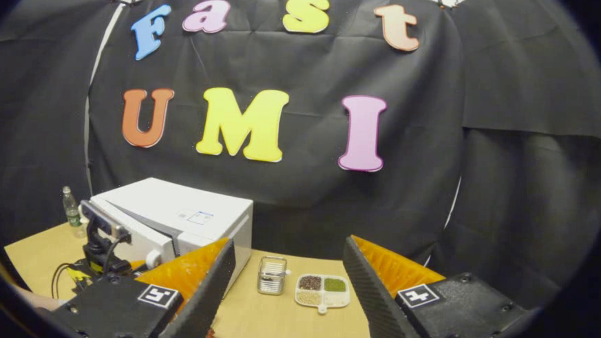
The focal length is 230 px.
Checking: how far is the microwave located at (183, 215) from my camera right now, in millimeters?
Roughly 494 mm.

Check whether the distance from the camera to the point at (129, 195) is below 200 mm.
no

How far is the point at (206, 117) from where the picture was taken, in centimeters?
Maybe 83.0 cm.

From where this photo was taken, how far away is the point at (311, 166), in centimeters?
About 81.6 cm.

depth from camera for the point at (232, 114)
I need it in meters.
About 0.825 m from the camera.

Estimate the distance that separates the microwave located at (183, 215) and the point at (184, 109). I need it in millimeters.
569 mm

